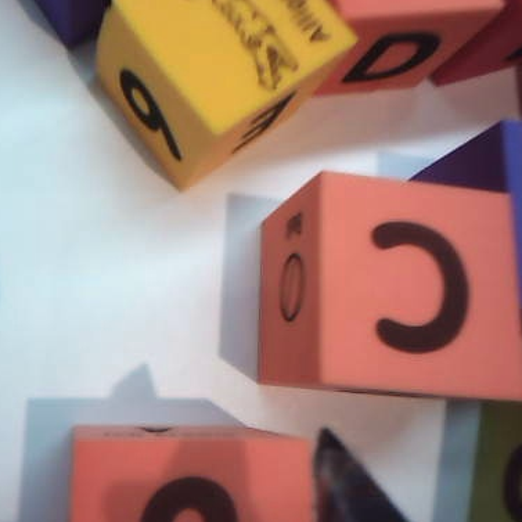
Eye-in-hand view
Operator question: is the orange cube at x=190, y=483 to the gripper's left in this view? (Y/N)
N
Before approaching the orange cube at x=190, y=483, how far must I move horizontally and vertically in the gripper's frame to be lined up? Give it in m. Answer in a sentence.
The sideways and vertical offset from the gripper's axis to the orange cube at x=190, y=483 is 0.011 m to the right and 0.032 m down.
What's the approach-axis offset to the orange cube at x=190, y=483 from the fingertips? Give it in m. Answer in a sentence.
The gripper's remaining advance to be level with the orange cube at x=190, y=483 is 0.018 m.
